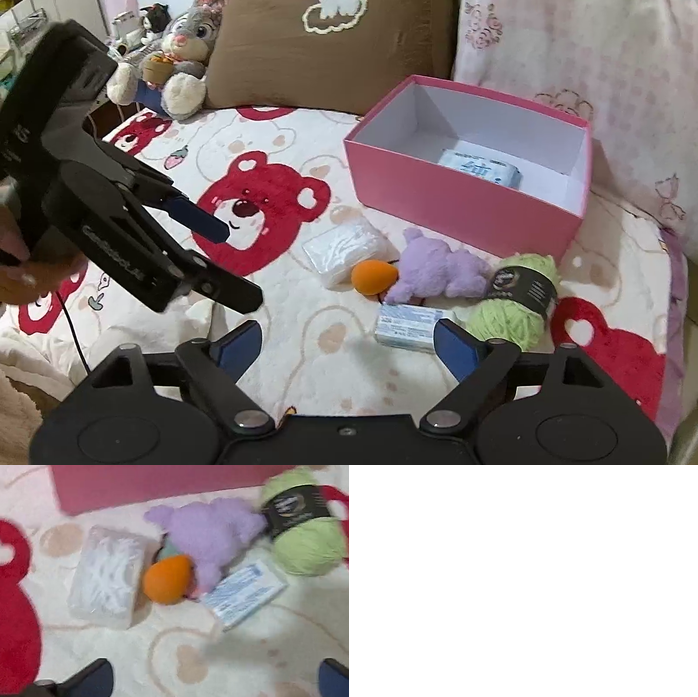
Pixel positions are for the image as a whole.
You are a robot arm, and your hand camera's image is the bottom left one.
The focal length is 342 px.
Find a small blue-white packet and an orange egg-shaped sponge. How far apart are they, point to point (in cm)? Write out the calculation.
Small blue-white packet: pixel (244, 598), depth ~ 33.8 cm
Orange egg-shaped sponge: pixel (168, 578), depth ~ 31.6 cm
Difference in the image plane ~ 7.5 cm
Depth difference = 33.8 - 31.6 = 2.2 cm
Distance = sqrt(difference in the image plane**2 + depth difference**2) = sqrt(7.5**2 + 2.2**2) = 7.8 cm
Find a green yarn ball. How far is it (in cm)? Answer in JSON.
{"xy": [305, 529], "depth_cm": 34.1}
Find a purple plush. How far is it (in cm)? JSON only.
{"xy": [204, 534], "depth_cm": 33.6}
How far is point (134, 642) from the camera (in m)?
0.311
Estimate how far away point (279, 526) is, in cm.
35.5
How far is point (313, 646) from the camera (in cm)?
35.1
